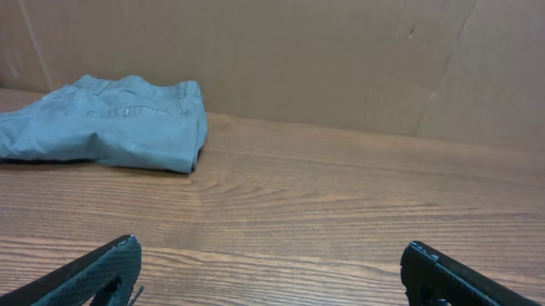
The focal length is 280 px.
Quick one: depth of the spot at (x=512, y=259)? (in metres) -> 0.339 m
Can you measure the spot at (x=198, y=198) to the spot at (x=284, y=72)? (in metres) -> 0.322 m
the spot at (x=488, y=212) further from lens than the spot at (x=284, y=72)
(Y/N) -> N
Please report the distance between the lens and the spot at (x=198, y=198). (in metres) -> 0.361 m
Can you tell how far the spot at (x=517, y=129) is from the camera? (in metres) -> 0.643 m
